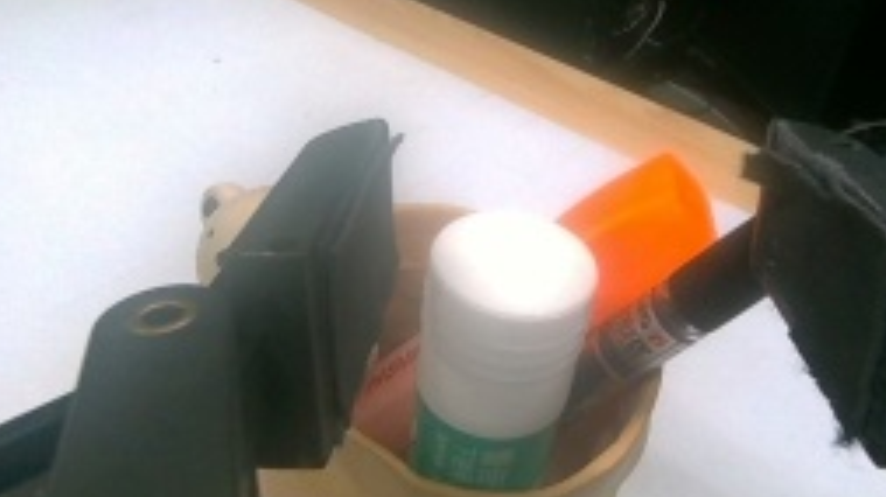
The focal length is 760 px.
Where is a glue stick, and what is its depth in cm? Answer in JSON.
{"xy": [502, 351], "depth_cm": 10.9}
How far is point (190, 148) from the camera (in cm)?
31.3
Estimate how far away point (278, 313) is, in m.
0.07
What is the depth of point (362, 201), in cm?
8.7
